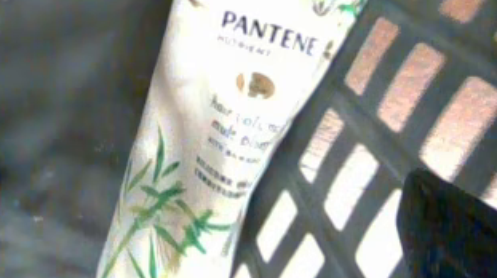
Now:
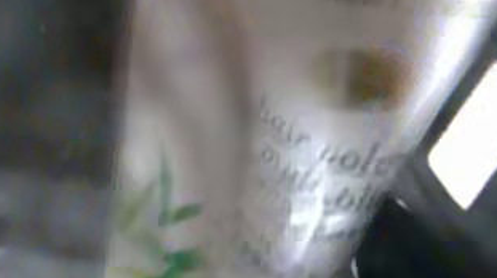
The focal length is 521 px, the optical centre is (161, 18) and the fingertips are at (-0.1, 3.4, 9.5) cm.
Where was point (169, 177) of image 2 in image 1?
[162, 151]
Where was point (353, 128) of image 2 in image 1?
[250, 106]
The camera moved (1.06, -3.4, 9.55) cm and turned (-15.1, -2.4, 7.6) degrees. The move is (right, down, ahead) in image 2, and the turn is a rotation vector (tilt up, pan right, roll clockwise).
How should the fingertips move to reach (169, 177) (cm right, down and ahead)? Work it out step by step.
Match in image 1: (162, 151)
Lens distortion: small
Corrected for the turn = (162, 151) rotated by (15.1, 2.4, -7.6) degrees = (192, 9)
Disparity in y = 9 − 177 = -168 px
Pixels from centre = 9 − 18 = -9 px
Depth = (focal length × move down − pixels from centre × move ahead) / disparity = (521 × (-3.4) − (-9) × 9.55) / (-168) = (-1771.4 − (-85.95)) / (-168) = -1685.45 / (-168) = 10.0 cm
Right of the camera = (x − centre x) × depth / focal length = (169 − 161) × 10.0 / 521 = 0.2 cm
Down from the camera = (y − centre y) × depth / focal length = (177 − 18) × 10.0 / 521 = 3.1 cm
Offset = (right, down, depth) − fingertips = (0.2, 3.1, 10.0) − (-0.1, 3.4, 9.5) = (0.3, -0.3, 0.5) cm
Would closing now pinch that exact spot? maybe
